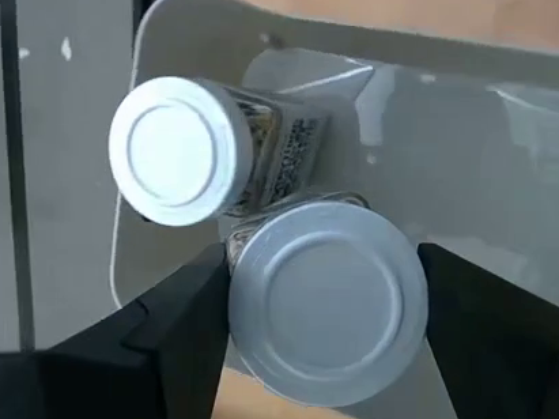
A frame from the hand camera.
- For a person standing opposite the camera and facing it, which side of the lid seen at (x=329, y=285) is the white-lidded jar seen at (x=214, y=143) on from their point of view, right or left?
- Right.
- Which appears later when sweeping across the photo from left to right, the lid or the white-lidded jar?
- The lid.
